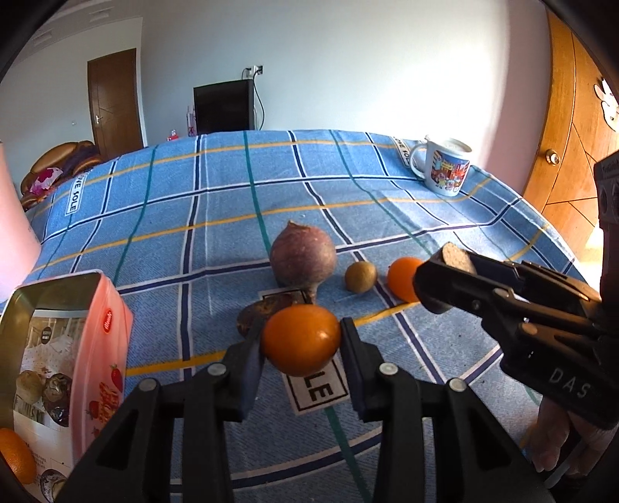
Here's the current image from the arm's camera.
Q: Which of the point at (418,284) or the point at (484,238) is the shorter distance from the camera?
[A] the point at (418,284) [B] the point at (484,238)
A: [A]
Q: What depth would a depth sensor at the camera report for the point at (397,139)?
[A] 7 inches [B] 11 inches [C] 5 inches [D] 16 inches
A: [D]
Q: I'd like to know the distance between the point at (445,255) and the point at (435,173).
[A] 13 inches [B] 6 inches
A: [A]
Q: Tell me whether the point at (445,255) is closer to the camera than the point at (341,245).
[A] Yes [B] No
A: [A]
